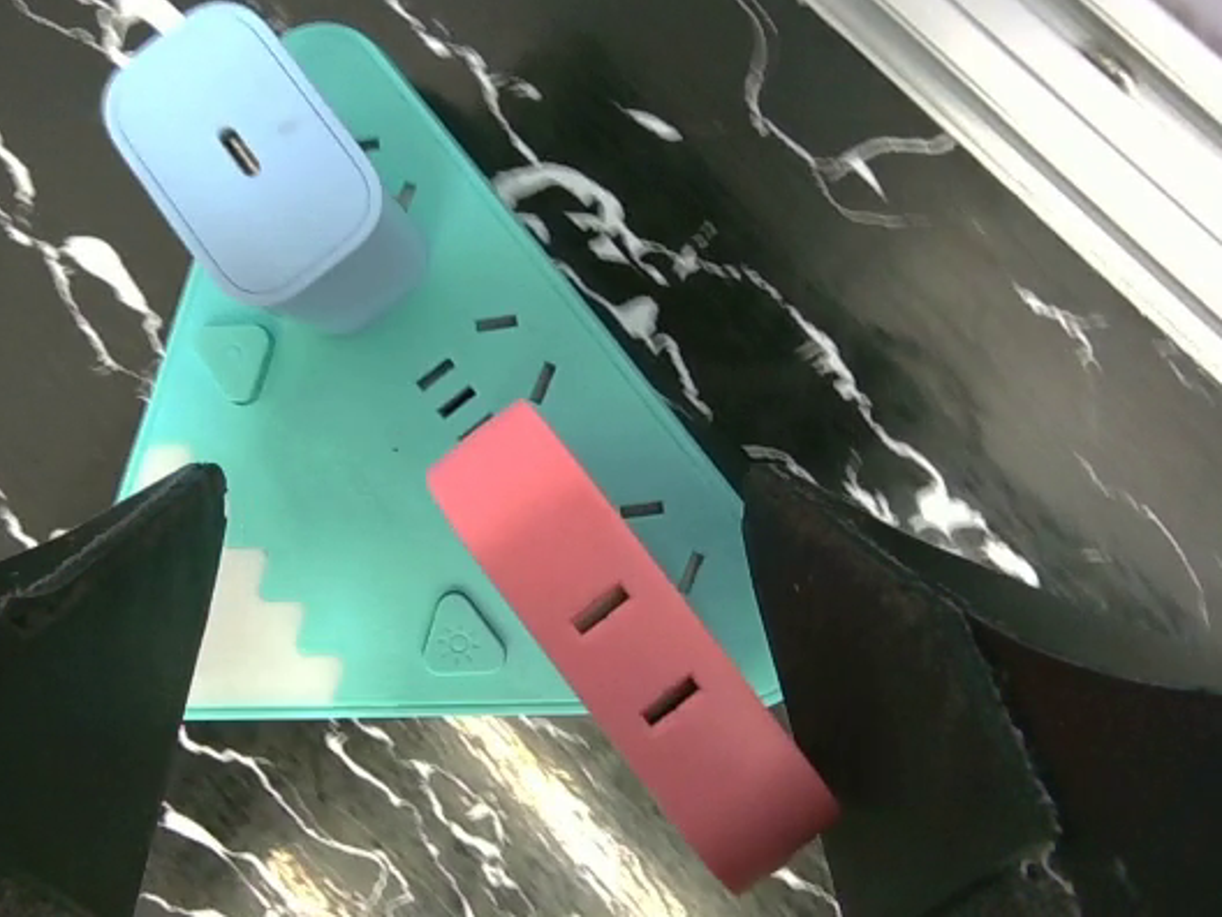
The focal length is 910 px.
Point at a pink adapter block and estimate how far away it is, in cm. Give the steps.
Position in the image: (632, 651)
Edges: (470, 436), (788, 855)
Span in the image = sqrt((788 - 470)**2 + (855 - 436)**2) = 526 px
Actual span ~ 5.8 cm
Distance = focal length * actual span / span in the image = 910 * 5.8 / 526 = 10.0 cm
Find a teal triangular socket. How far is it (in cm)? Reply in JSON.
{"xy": [464, 640], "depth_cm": 16.0}
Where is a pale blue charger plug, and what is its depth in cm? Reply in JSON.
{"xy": [262, 165], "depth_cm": 12.7}
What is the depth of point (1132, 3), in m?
0.162
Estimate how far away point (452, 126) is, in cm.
19.6
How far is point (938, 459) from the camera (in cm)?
17.7
